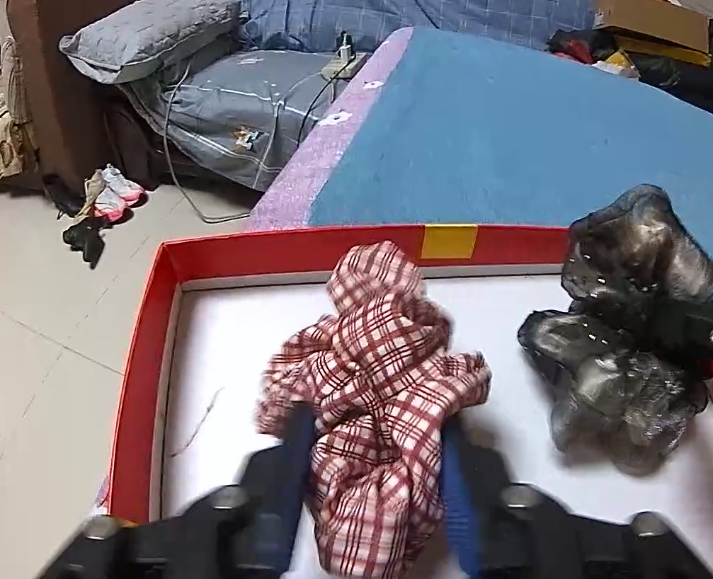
> I'd like to know which is nearer the camera: pixel (68, 345) or the grey scrunchie.
grey scrunchie
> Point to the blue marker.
not in view
> How much further from the camera does pixel (599, 138) appear to be than the red plaid scrunchie seen at (377, 388), in inches? Number only.
8.5
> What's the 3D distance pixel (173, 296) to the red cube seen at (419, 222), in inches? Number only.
not visible
